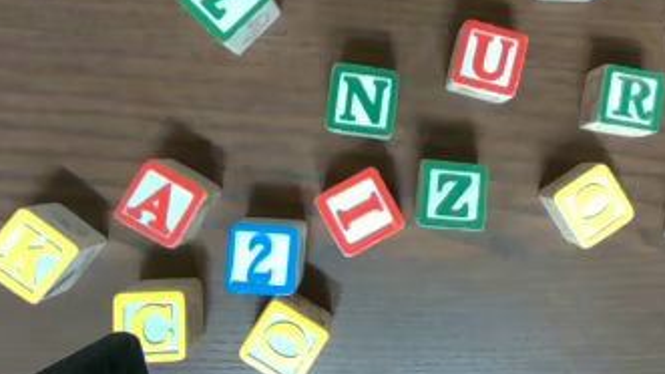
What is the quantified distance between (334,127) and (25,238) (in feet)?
0.448

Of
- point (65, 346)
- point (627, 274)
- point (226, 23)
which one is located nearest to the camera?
point (226, 23)

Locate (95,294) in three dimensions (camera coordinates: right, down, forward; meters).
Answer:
(-0.108, 0.049, 0.333)

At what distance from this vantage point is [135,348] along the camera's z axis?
0.105 metres

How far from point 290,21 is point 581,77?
0.148 metres

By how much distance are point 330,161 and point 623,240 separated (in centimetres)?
15.3

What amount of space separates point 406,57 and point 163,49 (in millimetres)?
116

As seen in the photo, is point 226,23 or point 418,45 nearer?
point 226,23

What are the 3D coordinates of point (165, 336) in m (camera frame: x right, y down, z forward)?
(-0.069, 0.063, 0.300)

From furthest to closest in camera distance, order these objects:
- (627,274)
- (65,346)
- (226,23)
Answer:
1. (65,346)
2. (627,274)
3. (226,23)

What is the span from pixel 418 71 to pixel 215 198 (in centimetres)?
11.4

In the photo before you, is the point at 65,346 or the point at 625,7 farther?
the point at 65,346

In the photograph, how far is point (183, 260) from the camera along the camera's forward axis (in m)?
0.329

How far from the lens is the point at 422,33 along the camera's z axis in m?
0.317

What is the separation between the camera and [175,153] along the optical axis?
328 mm

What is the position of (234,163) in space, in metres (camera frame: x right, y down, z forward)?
(-0.045, -0.012, 0.326)

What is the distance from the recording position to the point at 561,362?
31.9 cm

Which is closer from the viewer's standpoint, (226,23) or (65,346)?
(226,23)

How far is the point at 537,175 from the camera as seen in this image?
316 millimetres

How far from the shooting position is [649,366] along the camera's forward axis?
0.316 meters

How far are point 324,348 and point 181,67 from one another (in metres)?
0.151

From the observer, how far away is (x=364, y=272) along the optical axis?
324 millimetres

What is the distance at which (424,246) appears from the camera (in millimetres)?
321
